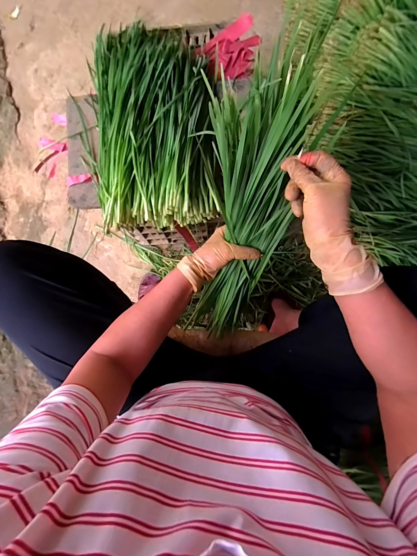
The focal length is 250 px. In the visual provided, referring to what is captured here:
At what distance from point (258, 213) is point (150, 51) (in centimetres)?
44.2

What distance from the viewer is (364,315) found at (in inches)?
11.50

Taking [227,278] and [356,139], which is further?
[356,139]

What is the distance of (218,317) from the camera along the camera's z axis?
466mm

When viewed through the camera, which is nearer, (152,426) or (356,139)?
(152,426)

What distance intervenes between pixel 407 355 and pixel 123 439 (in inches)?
11.65

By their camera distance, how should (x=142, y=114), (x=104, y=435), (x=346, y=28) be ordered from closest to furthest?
(x=104, y=435)
(x=142, y=114)
(x=346, y=28)

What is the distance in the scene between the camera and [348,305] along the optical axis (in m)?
0.306

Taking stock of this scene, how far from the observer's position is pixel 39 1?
1.015m

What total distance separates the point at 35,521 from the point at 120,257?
0.735m

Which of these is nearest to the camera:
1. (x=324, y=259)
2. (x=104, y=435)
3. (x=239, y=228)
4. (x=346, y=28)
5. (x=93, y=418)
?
(x=104, y=435)

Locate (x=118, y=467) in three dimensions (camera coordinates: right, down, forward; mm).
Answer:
(-66, 139, 187)

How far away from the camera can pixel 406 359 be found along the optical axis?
0.910 ft

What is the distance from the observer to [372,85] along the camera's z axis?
0.501m

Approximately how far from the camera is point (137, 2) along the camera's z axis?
0.986 metres

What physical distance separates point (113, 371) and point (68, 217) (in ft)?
2.355

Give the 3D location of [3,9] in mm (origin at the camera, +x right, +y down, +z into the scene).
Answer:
(-817, -1067, 1013)

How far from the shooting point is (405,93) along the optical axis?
536mm

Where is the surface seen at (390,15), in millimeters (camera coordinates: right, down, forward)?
(330, -477, 462)

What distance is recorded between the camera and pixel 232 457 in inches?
8.43

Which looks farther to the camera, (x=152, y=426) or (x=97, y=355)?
(x=97, y=355)

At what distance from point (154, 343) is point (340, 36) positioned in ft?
2.391

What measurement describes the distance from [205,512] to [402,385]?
0.242 m
